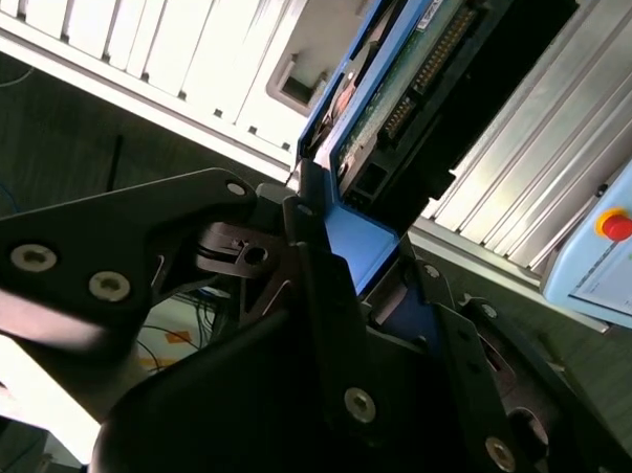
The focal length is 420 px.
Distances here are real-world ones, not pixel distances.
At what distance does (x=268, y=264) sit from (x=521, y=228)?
19.17 inches

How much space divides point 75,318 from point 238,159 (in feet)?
1.361

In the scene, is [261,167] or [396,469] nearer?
[396,469]

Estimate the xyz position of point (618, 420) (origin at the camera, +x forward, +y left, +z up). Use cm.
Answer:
(204.8, -150.5, -91.4)

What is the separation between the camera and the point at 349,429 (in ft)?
0.206

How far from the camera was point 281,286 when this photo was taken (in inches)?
3.81

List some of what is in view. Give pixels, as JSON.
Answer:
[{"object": "disk", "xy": [399, 92]}]

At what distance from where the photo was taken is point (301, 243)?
0.325 feet

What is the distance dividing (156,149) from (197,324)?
0.619 metres

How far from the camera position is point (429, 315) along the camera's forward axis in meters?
0.103

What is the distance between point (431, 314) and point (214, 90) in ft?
1.283

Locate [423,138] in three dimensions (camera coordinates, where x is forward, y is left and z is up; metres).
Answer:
(0.117, -0.030, 0.028)

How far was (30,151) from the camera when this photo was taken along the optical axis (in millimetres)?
1304

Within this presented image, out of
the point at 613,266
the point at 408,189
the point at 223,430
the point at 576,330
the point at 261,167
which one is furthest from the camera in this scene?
the point at 576,330

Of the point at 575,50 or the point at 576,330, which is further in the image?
the point at 576,330

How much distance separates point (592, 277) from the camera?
51.3 cm

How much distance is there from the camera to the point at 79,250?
0.072 m

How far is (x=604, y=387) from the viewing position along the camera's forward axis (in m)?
1.919
